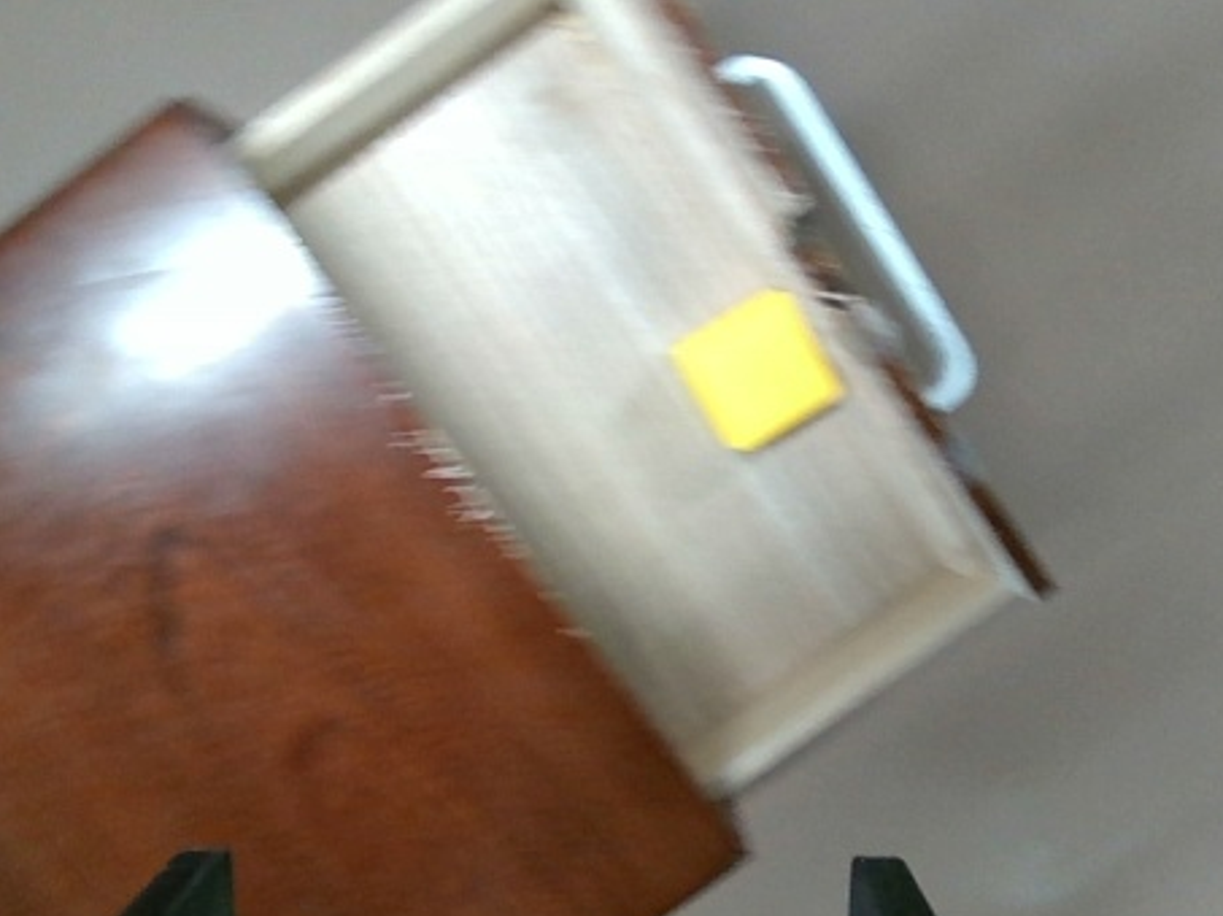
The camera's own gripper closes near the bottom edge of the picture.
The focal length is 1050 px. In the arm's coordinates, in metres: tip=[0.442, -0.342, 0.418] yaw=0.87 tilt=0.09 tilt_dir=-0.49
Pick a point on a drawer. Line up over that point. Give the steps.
Drawer: pixel (552, 287)
Where the gripper would land: (573, 500)
Offset right in the image ~ -0.006 m
Offset up in the image ~ 0.093 m
Image right, in the arm's axes = (cos(yaw), sin(yaw)) = (cos(0.87), sin(0.87)) = (0.645, 0.764)
Image up, in the arm's axes = (-sin(yaw), cos(yaw)) = (-0.764, 0.645)
Move = offset right * image right + offset up * image up = -0.006 * (0.645, 0.764) + 0.093 * (-0.764, 0.645) = (-0.075, 0.055) m
Target = tip + move = (0.442, -0.342) + (-0.075, 0.055) = (0.367, -0.287) m
Length of the move = sqrt((-0.075)**2 + 0.055**2) = 0.093 m
Lined up before moving (within 0.02 m)? 0.093 >= 0.02, so no
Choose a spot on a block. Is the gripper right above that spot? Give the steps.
Block: pixel (759, 366)
Where the gripper would land: (573, 500)
Offset right in the image ~ 0.078 m
Offset up in the image ~ 0.059 m
Image right, in the arm's axes = (cos(yaw), sin(yaw)) = (cos(0.87), sin(0.87)) = (0.645, 0.764)
Image up, in the arm's axes = (-sin(yaw), cos(yaw)) = (-0.764, 0.645)
Move = offset right * image right + offset up * image up = 0.078 * (0.645, 0.764) + 0.059 * (-0.764, 0.645) = (0.005, 0.098) m
Target = tip + move = (0.442, -0.342) + (0.005, 0.098) = (0.447, -0.244) m
Length of the move = sqrt(0.005**2 + 0.098**2) = 0.098 m
Lined up (within 0.02 m)? 0.098 >= 0.02, so no
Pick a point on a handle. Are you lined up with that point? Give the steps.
Handle: pixel (859, 233)
Where the gripper would land: (573, 500)
Offset right in the image ~ 0.124 m
Offset up in the image ~ 0.112 m
Image right, in the arm's axes = (cos(yaw), sin(yaw)) = (cos(0.87), sin(0.87)) = (0.645, 0.764)
Image up, in the arm's axes = (-sin(yaw), cos(yaw)) = (-0.764, 0.645)
Move = offset right * image right + offset up * image up = 0.124 * (0.645, 0.764) + 0.112 * (-0.764, 0.645) = (-0.006, 0.167) m
Target = tip + move = (0.442, -0.342) + (-0.006, 0.167) = (0.436, -0.175) m
Length of the move = sqrt((-0.006)**2 + 0.167**2) = 0.167 m
Lined up (within 0.02 m)? 0.167 >= 0.02, so no
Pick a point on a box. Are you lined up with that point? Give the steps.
Box: pixel (147, 552)
Where the gripper would land: (573, 500)
Offset right in the image ~ -0.150 m
Offset up in the image ~ 0.003 m
Image right, in the arm's axes = (cos(yaw), sin(yaw)) = (cos(0.87), sin(0.87)) = (0.645, 0.764)
Image up, in the arm's axes = (-sin(yaw), cos(yaw)) = (-0.764, 0.645)
Move = offset right * image right + offset up * image up = -0.150 * (0.645, 0.764) + 0.003 * (-0.764, 0.645) = (-0.099, -0.113) m
Target = tip + move = (0.442, -0.342) + (-0.099, -0.113) = (0.343, -0.455) m
Length of the move = sqrt((-0.099)**2 + (-0.113)**2) = 0.150 m
Lined up (within 0.02 m)? 0.150 >= 0.02, so no
